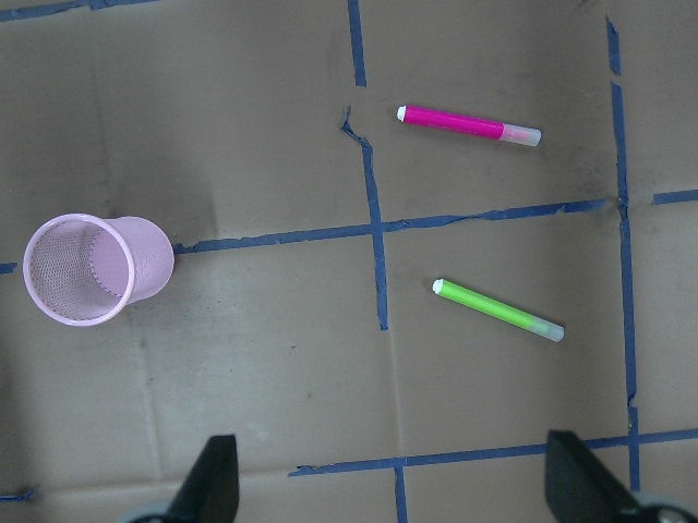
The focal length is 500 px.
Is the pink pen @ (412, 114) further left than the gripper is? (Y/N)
N
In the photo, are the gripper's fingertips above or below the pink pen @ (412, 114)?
below
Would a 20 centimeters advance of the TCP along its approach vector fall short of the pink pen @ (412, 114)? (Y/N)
Y
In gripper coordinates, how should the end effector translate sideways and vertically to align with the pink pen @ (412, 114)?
right by 4.4 centimeters; up by 16.5 centimeters
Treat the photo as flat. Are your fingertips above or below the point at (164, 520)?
above
